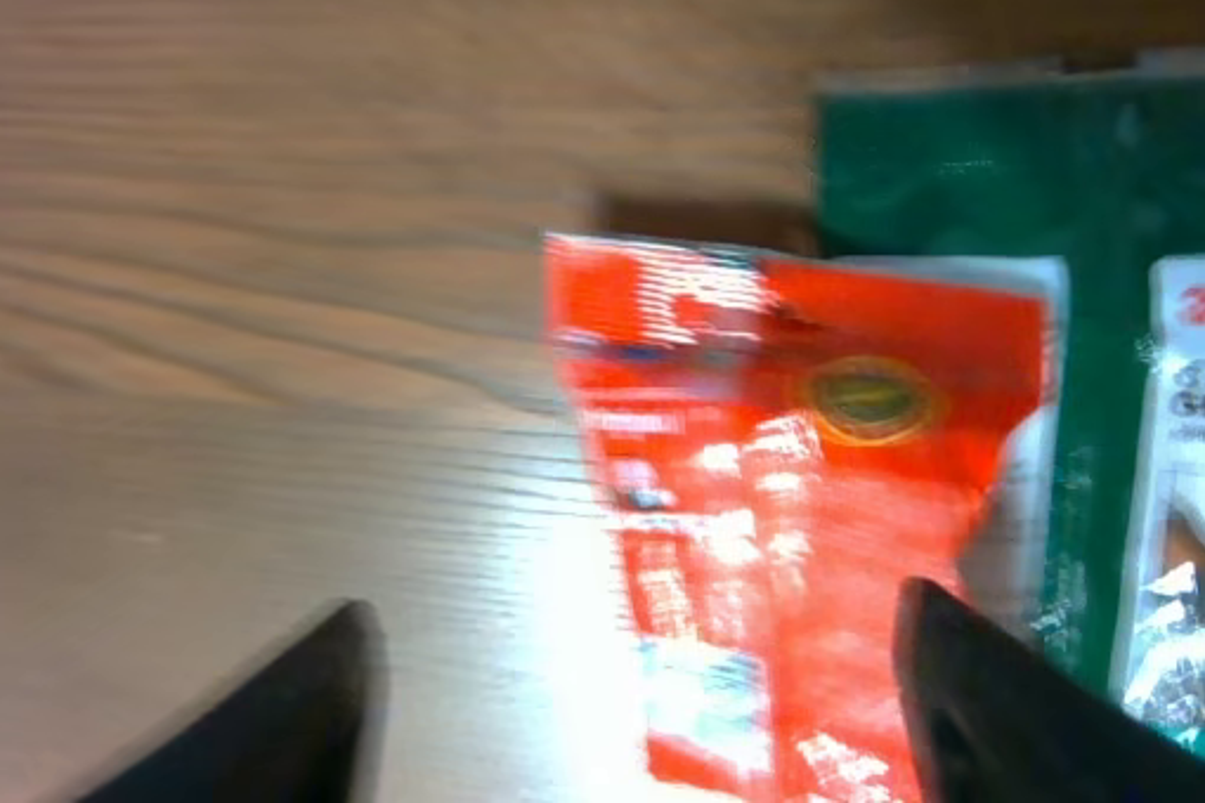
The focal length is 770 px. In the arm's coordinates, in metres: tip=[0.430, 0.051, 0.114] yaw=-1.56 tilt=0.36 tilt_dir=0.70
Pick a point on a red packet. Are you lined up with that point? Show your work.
Red packet: at (792, 473)
Going straight down, the gripper lands at: (706, 473)
Offset right in the picture ~ 0.019 m
Offset up in the picture ~ 0.003 m
Picture right, in the arm's axes = (cos(yaw), sin(yaw)) = (cos(-1.56), sin(-1.56)) = (0.011, -1.000)
Picture up, in the arm's axes = (-sin(yaw), cos(yaw)) = (1.000, 0.011)
Move = offset right * picture right + offset up * picture up = 0.019 * (0.011, -1.000) + 0.003 * (1.000, 0.011) = (0.003, -0.019) m
New position = tip + move = (0.430, 0.051) + (0.003, -0.019) = (0.433, 0.032) m
Length of the move = sqrt(0.003**2 + (-0.019)**2) = 0.019 m
Lined up (within 0.02 m)? 0.019 < 0.02, so yes
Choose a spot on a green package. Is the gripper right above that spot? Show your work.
Green package: at (1102, 379)
Going straight down, the gripper lands at: (706, 473)
Offset right in the picture ~ 0.088 m
Offset up in the picture ~ 0.021 m
Picture right, in the arm's axes = (cos(yaw), sin(yaw)) = (cos(-1.56), sin(-1.56)) = (0.011, -1.000)
Picture up, in the arm's axes = (-sin(yaw), cos(yaw)) = (1.000, 0.011)
Move = offset right * picture right + offset up * picture up = 0.088 * (0.011, -1.000) + 0.021 * (1.000, 0.011) = (0.022, -0.088) m
New position = tip + move = (0.430, 0.051) + (0.022, -0.088) = (0.452, -0.037) m
Length of the move = sqrt(0.022**2 + (-0.088)**2) = 0.091 m
Lined up (within 0.02 m)? 0.091 >= 0.02, so no
